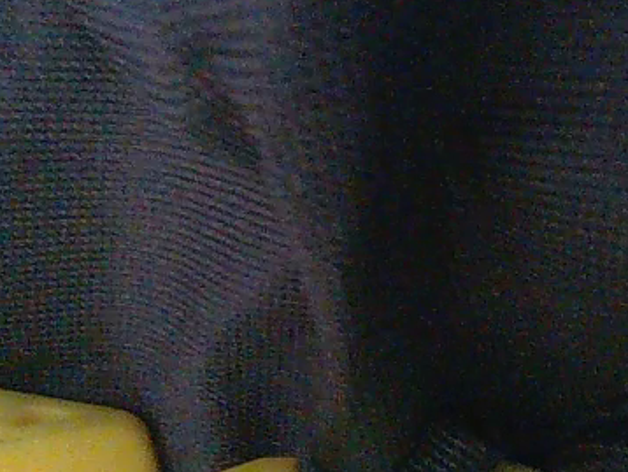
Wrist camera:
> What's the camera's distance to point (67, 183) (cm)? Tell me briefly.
9.0 cm, roughly.
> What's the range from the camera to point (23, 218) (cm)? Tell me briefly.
Roughly 9.2 cm from the viewpoint.
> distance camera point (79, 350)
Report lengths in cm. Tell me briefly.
Close to 9.8 cm.
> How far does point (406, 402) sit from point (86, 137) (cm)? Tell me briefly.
Straight line: 5.0 cm.
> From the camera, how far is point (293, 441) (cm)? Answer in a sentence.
The depth is 8.8 cm.
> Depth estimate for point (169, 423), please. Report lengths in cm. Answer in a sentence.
That's 9.6 cm.
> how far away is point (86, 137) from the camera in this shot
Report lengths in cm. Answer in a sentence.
The depth is 8.7 cm.
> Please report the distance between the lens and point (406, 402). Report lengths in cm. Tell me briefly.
About 7.9 cm.
